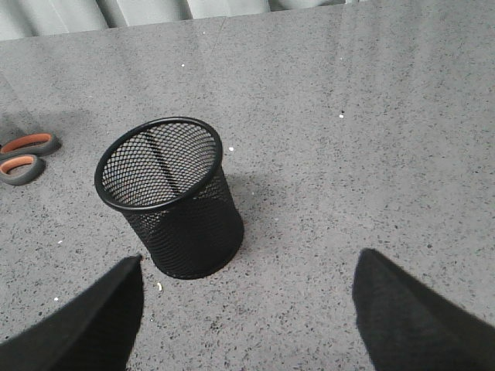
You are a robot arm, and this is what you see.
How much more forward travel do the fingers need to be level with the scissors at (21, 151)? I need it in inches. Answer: 13.0 inches
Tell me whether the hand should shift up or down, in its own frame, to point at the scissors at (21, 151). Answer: down
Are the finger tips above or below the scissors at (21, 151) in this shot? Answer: below
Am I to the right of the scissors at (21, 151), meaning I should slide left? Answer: yep
